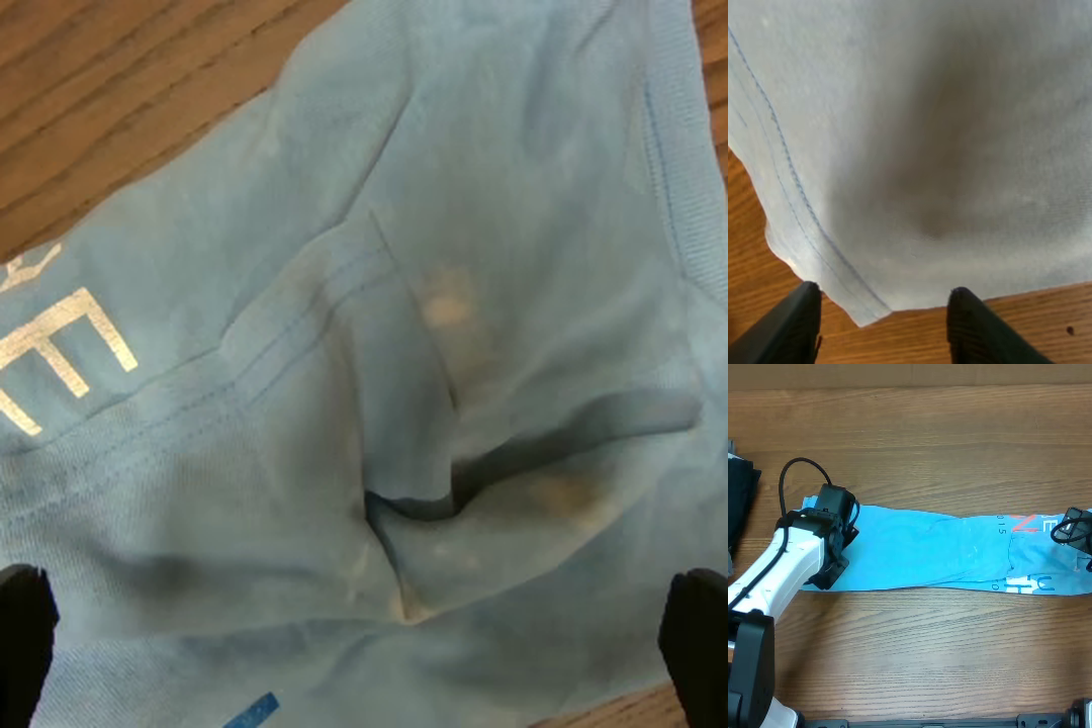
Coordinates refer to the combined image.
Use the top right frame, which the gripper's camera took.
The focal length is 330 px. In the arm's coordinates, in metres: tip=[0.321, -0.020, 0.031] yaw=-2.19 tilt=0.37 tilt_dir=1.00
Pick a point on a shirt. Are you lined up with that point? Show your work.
Shirt: pixel (967, 152)
Spot straight below the gripper: (917, 234)
Offset right in the image ≈ 0.014 m
Offset up in the image ≈ 0.036 m
Image right, in the arm's axes = (cos(yaw), sin(yaw)) = (cos(-2.19), sin(-2.19)) = (-0.580, -0.814)
Image up, in the arm's axes = (-sin(yaw), cos(yaw)) = (0.814, -0.580)
Move = offset right × image right + offset up × image up = 0.014 × (-0.580, -0.814) + 0.036 × (0.814, -0.580) = (0.021, -0.032) m
Goal = tip + move = (0.321, -0.020) + (0.021, -0.032) = (0.342, -0.052) m
Distance to move = √(0.021² + (-0.032)²) = 0.038 m
Lined up (within 0.02 m)? 0.038 ≥ 0.02, so no
